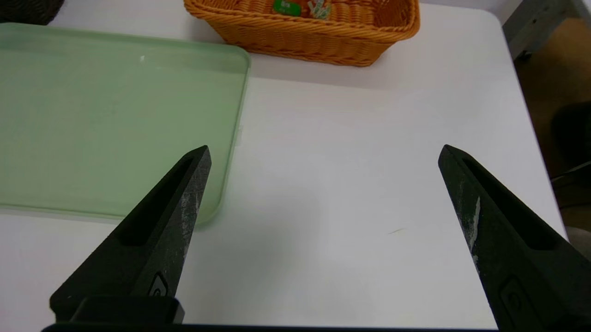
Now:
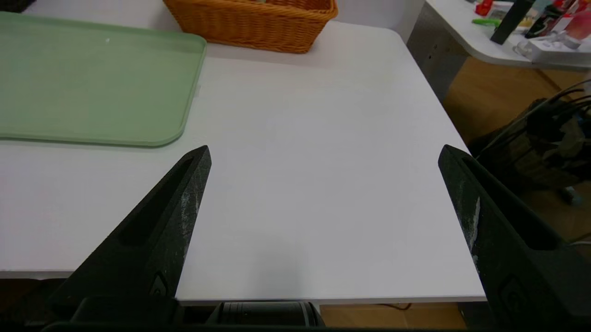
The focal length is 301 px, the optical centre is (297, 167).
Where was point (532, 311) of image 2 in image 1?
on the gripper
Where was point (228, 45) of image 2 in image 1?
[276, 58]
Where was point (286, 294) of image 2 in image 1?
out of view
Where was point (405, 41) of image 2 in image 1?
[504, 22]
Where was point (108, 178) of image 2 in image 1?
hidden
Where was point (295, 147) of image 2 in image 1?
[346, 225]
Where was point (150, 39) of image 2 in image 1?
[188, 54]
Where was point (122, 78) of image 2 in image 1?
[158, 119]
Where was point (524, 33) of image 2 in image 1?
out of view
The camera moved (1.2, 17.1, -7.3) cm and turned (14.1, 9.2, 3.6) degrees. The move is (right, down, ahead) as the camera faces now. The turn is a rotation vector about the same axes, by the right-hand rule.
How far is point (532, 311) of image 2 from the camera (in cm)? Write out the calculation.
Same point in image 1: it moves with the camera, so can't triangulate
Estimated depth ≈ 6.8 cm
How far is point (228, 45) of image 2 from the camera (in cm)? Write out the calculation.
Same point in image 1: (276, 58)
Lens distortion: small
With the camera's turn undone = (276, 58) rotated by (-14.1, -9.2, -3.6) degrees = (224, 138)
Parallax in y = 138 - 45 = 93 px
Pixels from centre = 138 - 167 = -29 px
Depth = (focal length * move down - pixels from centre * move ahead) / parallax = (301 * 17.1 - (-29) * (-7.3)) / 93 = (5147.1 - 211.7) / 93 = 4935.4 / 93 = 53.1 cm
